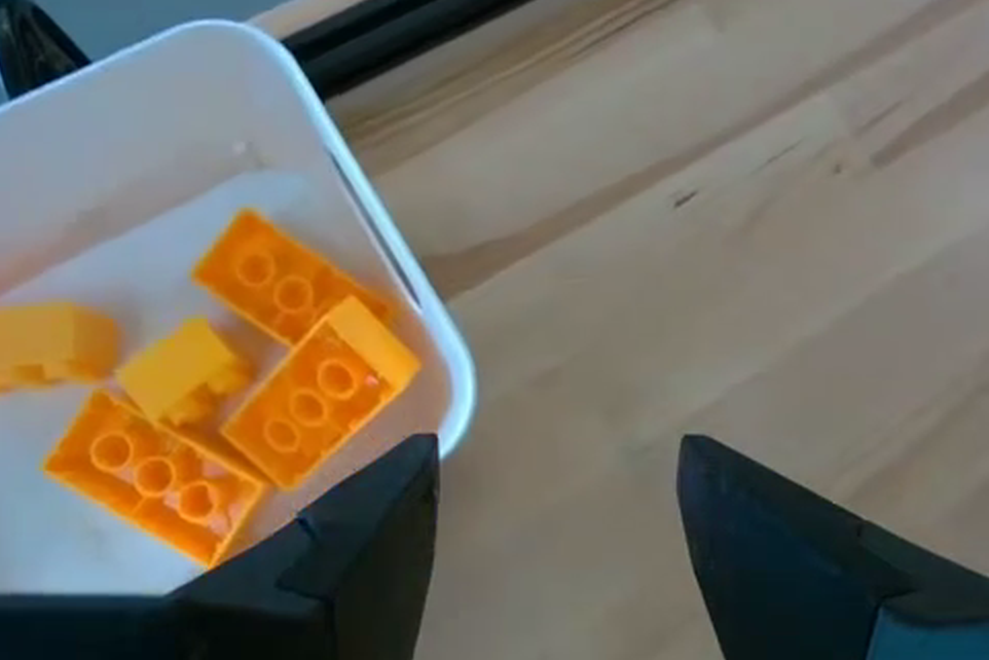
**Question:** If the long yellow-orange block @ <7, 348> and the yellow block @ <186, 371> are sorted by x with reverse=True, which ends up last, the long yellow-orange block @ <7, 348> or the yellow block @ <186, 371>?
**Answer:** the long yellow-orange block

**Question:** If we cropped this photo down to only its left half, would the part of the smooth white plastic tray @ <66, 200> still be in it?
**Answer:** yes

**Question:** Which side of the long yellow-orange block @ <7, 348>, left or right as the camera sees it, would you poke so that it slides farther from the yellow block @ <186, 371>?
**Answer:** right

